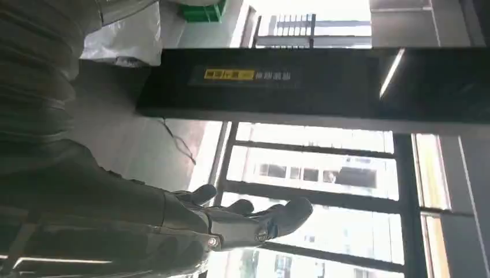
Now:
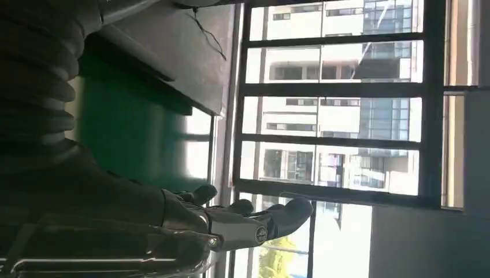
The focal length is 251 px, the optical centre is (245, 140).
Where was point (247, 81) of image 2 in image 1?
[227, 178]
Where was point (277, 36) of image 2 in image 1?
[262, 139]
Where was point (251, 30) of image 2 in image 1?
[238, 131]
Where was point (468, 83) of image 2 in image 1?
[442, 206]
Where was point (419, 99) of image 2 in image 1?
[397, 215]
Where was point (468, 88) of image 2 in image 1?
[443, 212]
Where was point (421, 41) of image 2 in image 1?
[394, 161]
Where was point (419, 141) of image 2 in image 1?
[402, 261]
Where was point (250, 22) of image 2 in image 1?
[238, 123]
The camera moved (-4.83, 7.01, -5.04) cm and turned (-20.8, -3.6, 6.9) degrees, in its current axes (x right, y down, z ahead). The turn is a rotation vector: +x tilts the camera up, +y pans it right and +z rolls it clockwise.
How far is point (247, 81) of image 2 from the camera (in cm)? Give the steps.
Same point in image 1: (227, 178)
Lens distortion: small
With the camera's turn undone = (227, 178) rotated by (20.8, 3.6, -6.9) degrees = (242, 87)
Parallax in y = 87 − 81 = 6 px, too small to triangulate
Depth by eye ≈ 308.7 cm
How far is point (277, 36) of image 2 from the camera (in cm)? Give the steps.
Same point in image 1: (262, 139)
Lens distortion: small
With the camera's turn undone = (262, 139) rotated by (20.8, 3.6, -6.9) degrees = (274, 40)
Parallax in y = 40 − 36 = 4 px, too small to triangulate
Depth by eye ≈ 305.9 cm
